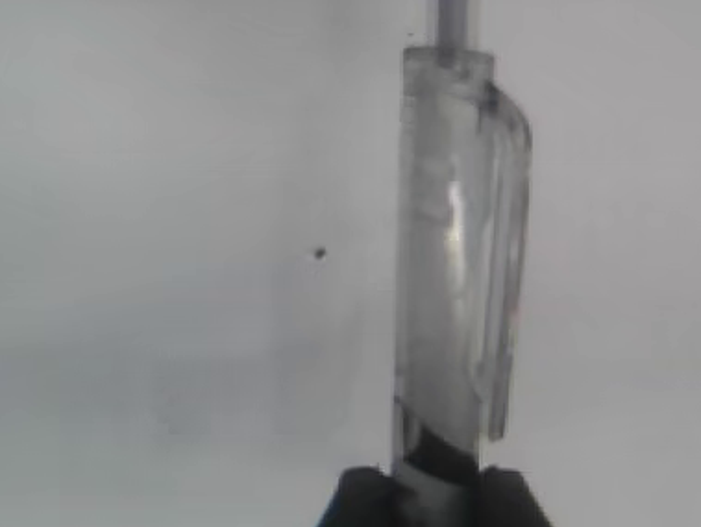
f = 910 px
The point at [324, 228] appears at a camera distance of 16 centimetres.
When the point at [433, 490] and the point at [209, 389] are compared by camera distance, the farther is the point at [209, 389].
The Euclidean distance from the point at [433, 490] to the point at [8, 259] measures 9 centimetres.
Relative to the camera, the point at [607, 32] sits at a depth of 16 centimetres.
